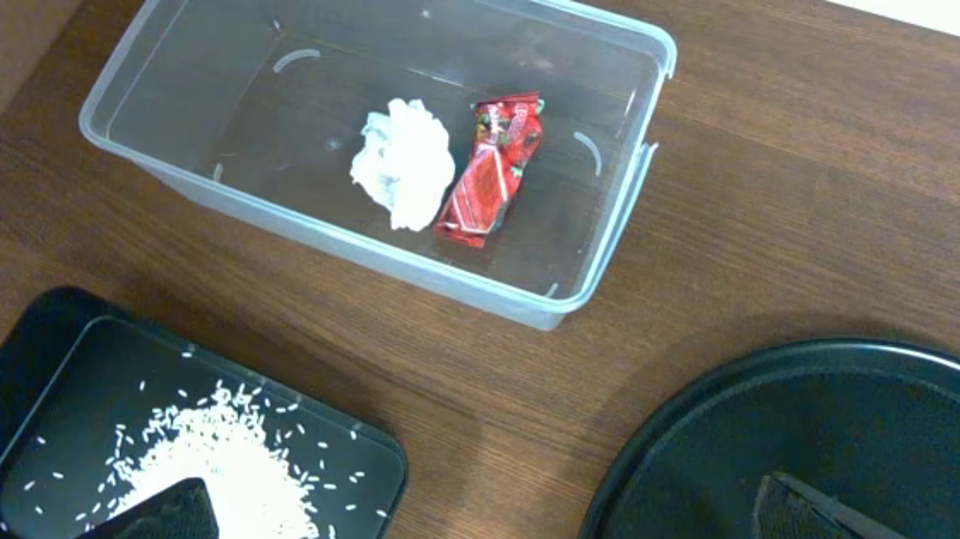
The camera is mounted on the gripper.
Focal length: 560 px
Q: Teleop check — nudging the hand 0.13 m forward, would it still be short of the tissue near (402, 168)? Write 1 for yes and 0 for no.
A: 1
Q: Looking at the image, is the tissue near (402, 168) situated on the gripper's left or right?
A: Left.
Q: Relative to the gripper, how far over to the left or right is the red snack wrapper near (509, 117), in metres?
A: 0.015 m right.
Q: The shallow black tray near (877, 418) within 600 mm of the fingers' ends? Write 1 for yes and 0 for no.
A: 1
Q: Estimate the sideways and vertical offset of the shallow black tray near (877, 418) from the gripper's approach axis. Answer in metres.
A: 0.249 m right and 0.145 m down.
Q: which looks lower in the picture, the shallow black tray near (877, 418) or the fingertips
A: The fingertips.
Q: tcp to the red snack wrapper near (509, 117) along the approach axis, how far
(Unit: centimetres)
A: 34.5 cm.
